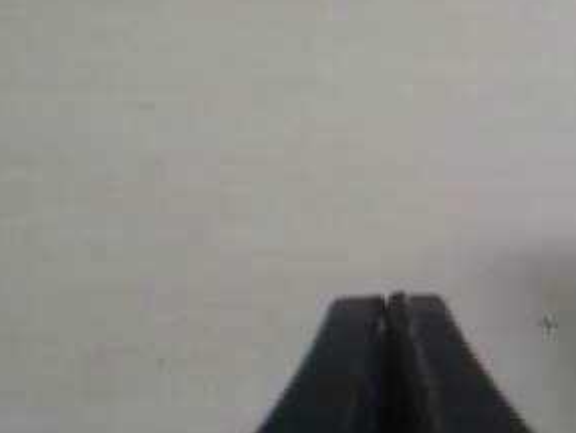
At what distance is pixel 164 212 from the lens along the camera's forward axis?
437 millimetres

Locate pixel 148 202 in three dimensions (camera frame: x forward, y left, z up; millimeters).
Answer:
(441, 61, 7)

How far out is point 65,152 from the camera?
458 mm

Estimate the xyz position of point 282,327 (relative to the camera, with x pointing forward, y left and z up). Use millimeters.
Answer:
(398, 2, -43)

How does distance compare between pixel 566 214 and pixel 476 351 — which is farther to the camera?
pixel 566 214

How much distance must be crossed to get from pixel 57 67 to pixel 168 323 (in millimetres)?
183

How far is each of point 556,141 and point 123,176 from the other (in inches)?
9.88

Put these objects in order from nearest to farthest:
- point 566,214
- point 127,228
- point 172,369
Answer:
point 172,369 → point 127,228 → point 566,214

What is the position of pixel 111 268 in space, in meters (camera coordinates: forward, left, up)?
(0.405, 0.069, -0.020)

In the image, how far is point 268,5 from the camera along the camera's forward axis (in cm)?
61.5

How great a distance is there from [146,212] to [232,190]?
44mm

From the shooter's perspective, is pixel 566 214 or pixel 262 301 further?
pixel 566 214

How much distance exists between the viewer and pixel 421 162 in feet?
1.67

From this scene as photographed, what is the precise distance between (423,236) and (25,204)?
176mm

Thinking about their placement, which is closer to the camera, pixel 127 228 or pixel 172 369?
pixel 172 369

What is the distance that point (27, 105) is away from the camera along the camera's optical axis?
479 mm

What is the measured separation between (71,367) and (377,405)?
0.28 metres

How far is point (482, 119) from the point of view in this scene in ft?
1.83

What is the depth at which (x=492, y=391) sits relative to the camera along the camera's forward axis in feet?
0.31

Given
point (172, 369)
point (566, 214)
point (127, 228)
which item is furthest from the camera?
point (566, 214)

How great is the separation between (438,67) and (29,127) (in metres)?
0.25

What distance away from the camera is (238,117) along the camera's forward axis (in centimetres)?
50.8

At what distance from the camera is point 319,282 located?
16.60 inches
